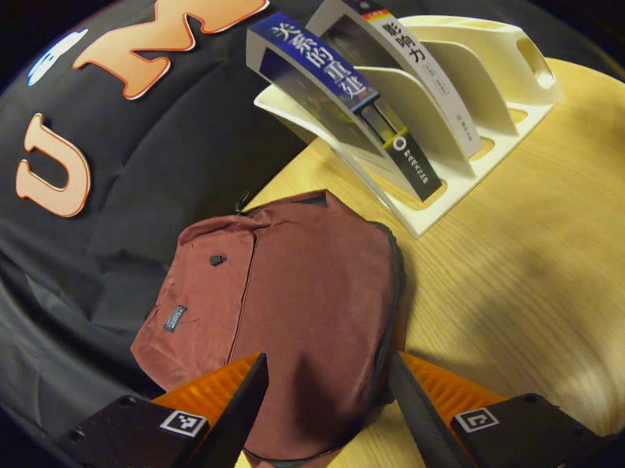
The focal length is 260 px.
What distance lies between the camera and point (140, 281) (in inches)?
25.24

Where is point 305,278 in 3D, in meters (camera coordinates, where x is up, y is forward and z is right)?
(-0.041, 0.203, -0.006)

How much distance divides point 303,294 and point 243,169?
483 millimetres

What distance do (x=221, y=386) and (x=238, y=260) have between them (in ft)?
0.646

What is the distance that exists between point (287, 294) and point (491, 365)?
17.1 centimetres

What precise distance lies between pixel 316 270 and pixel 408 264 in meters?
0.081

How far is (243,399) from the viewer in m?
0.086

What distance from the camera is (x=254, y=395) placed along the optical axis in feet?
0.332

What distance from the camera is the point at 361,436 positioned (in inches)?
5.09

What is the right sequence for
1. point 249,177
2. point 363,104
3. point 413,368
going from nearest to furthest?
point 413,368 < point 363,104 < point 249,177

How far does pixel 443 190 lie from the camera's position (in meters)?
0.228

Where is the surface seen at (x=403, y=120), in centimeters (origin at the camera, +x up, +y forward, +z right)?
(13.1, 21.8, 8.8)

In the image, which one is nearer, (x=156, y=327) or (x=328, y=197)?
(x=328, y=197)

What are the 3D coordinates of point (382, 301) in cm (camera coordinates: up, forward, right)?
(-5.0, 15.9, 4.7)

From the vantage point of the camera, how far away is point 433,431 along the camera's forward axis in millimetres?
55

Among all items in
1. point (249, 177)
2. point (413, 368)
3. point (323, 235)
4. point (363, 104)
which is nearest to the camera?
point (413, 368)

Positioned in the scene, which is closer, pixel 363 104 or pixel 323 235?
pixel 363 104

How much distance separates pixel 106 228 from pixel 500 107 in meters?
0.815

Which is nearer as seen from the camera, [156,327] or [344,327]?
[344,327]

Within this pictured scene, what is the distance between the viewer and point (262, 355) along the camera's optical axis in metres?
0.128

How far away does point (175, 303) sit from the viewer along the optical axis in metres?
0.339

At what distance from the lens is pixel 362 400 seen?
124mm

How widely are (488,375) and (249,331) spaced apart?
0.658 ft
